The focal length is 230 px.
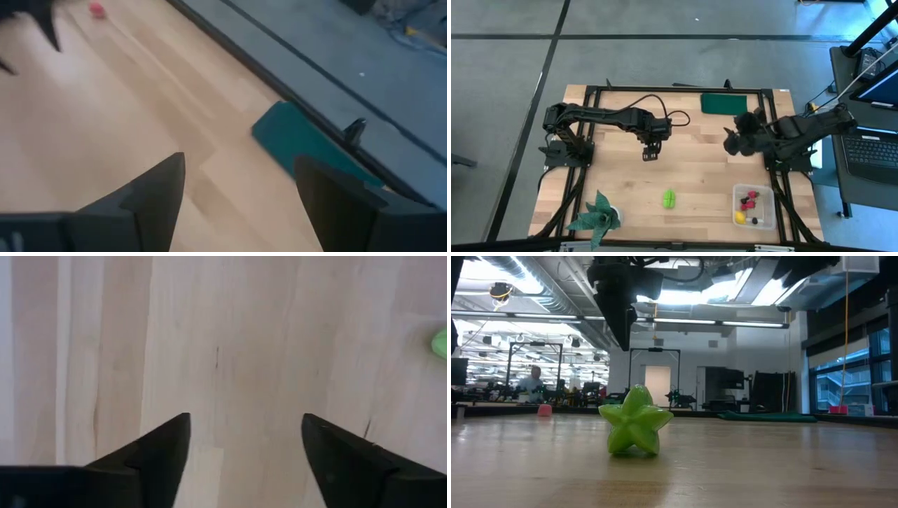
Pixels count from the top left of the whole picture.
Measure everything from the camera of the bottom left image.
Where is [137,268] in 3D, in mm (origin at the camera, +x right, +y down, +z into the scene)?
(-84, -112, 228)

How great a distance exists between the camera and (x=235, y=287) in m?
0.23

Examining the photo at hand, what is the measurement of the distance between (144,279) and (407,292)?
9.96 inches

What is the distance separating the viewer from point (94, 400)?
24.8cm

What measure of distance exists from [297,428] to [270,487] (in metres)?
0.07

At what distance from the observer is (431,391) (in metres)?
0.23

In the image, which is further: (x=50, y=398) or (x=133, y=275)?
(x=50, y=398)

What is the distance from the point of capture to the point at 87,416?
0.25 metres

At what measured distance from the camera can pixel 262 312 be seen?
227mm

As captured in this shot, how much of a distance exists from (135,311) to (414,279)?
0.888ft

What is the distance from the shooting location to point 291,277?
0.727 ft

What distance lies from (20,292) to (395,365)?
0.38m

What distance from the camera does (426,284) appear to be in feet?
0.71

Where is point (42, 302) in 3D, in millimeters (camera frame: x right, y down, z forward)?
(-185, -81, 236)

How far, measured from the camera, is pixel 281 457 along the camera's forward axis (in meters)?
0.25

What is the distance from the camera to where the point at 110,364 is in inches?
9.52

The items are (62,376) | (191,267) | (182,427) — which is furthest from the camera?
(62,376)

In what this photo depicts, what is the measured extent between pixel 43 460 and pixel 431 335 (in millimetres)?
429

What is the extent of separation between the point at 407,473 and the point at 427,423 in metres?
0.24

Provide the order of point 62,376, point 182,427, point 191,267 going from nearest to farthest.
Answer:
point 182,427 → point 191,267 → point 62,376

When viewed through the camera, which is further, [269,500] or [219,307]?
[269,500]

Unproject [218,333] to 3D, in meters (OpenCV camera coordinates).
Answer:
(-0.005, -0.049, 0.232)
